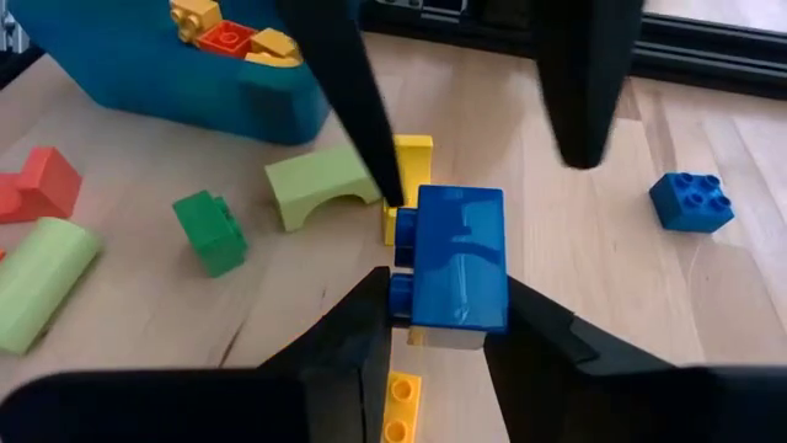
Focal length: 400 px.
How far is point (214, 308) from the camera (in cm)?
20.3
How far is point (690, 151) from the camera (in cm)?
29.5
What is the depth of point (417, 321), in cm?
7.8
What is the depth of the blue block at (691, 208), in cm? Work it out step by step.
True span ≈ 3.5 cm
Endpoints: (691, 175), (691, 230)
Apparent span = 230 - 175 = 55 px
Distance = focal length · true span / apparent span = 400 · 3.5 / 55 = 25.5 cm
